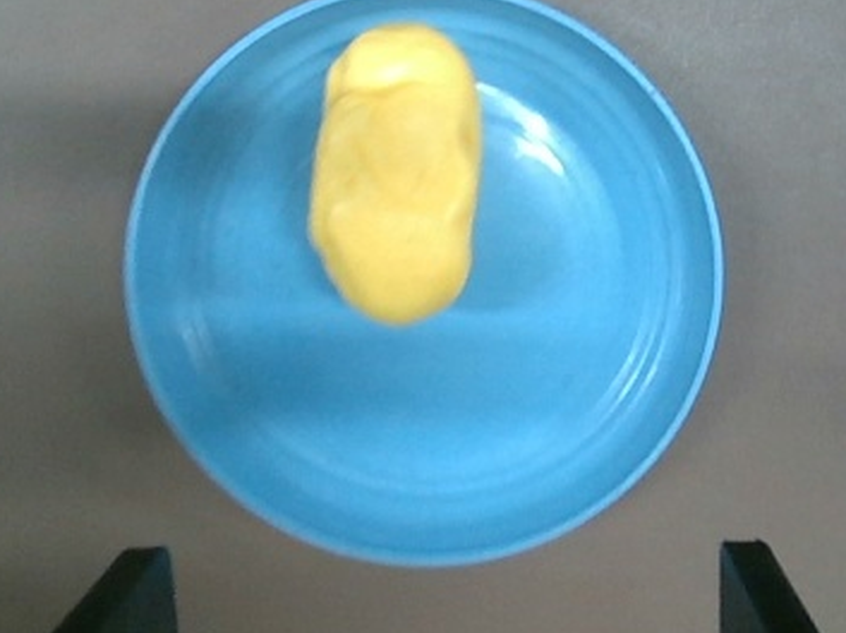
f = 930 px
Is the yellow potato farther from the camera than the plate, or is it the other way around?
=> The plate.
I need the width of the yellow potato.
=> 0.049 m.
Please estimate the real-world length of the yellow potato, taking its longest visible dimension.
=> 0.089 m.
